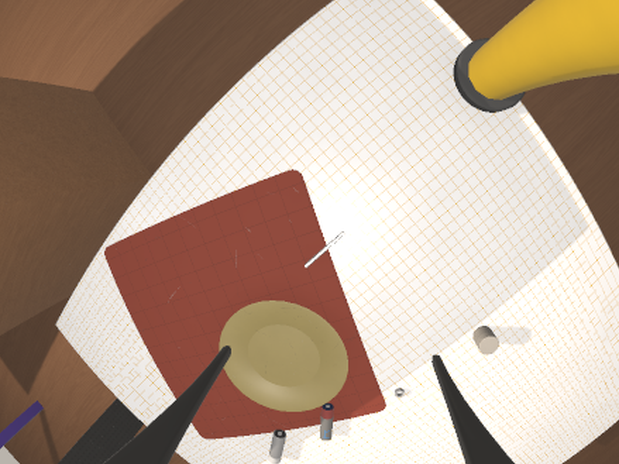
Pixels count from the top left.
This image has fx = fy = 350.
**Question:** What depth would a depth sensor at the camera report for the battery near (x=326, y=422)? Don't use digits.
**Answer:** forty-six centimetres

**Question:** The plate near (x=284, y=356): how much farther than the cylinder near (x=485, y=340)? Don't use digits.
**Answer:** eight centimetres

**Question:** How far is the spot at (x=615, y=103) from where the picture was taken? Don't use digits.
**Answer:** one hundred three centimetres

**Question:** What's the camera's distance to the spot at (x=298, y=4)? Don't use digits.
**Answer:** one hundred eighteen centimetres

**Question:** Can you tell me whether the spot at (x=282, y=100) or the spot at (x=134, y=66) is closer to the camera?
**Answer:** the spot at (x=282, y=100)

**Question:** How far away does the spot at (x=420, y=278) sit from the point where this was shot? Don't use digits.
**Answer:** forty-one centimetres

